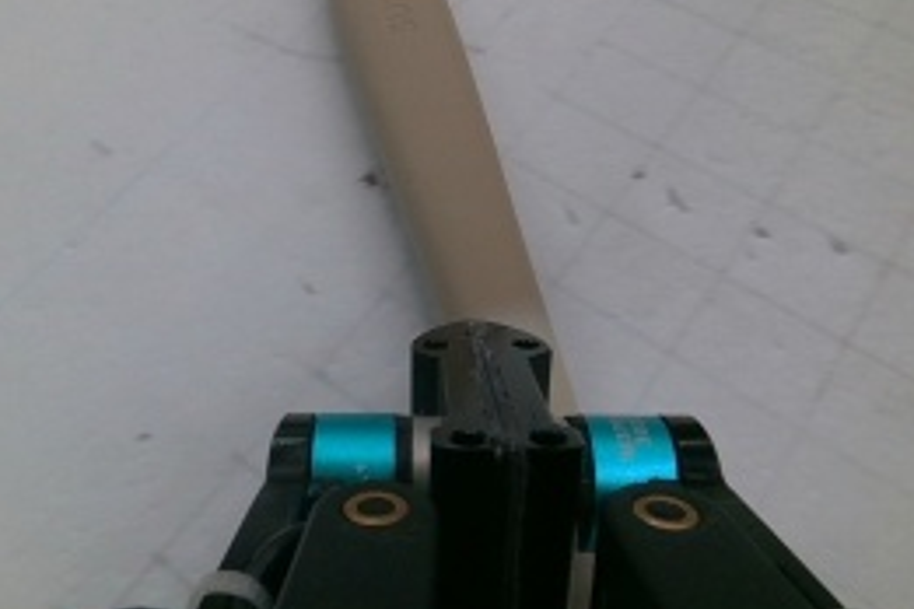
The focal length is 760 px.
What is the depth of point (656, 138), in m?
0.154
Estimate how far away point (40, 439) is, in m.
0.129
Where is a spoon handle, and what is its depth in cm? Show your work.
Pixel: (439, 127)
Endpoints: (376, 159), (486, 122)
Span in pixels = √((486 - 376)² + (159 - 122)²) = 116 px
Actual span ≈ 2.2 cm
Distance from the camera = focal length · actual span / span in pixels = 760 · 2.2 / 116 = 14.4 cm
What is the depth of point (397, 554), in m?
0.060
